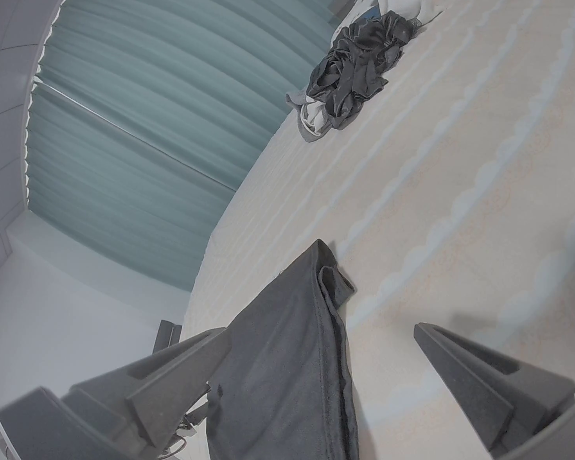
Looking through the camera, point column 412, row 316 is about 116 mm away.
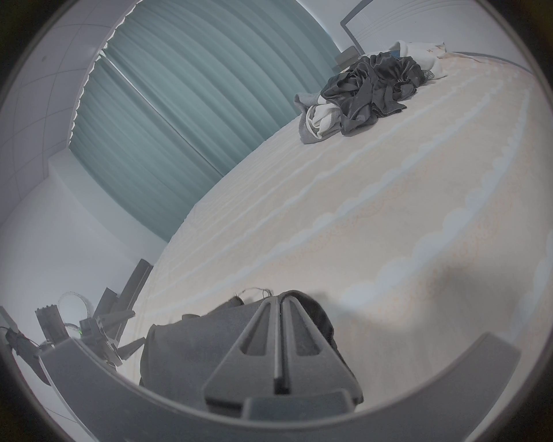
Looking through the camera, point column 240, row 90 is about 1053 mm away.
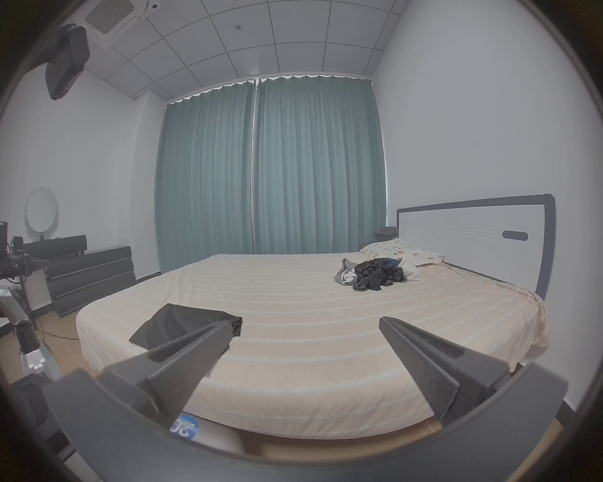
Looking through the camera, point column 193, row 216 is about 1965 mm away.
